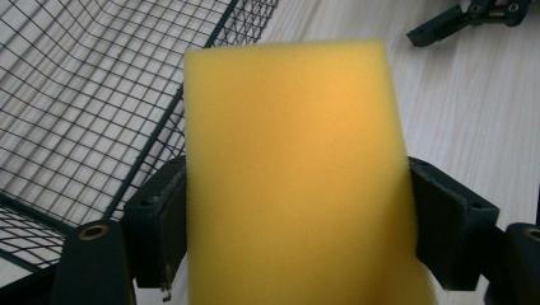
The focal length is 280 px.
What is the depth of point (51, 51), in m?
0.239
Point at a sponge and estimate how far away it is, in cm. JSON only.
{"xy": [302, 221], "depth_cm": 7.8}
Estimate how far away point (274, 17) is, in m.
0.257
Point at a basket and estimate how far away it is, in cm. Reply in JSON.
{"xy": [92, 51], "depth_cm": 24.0}
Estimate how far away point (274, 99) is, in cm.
8.5
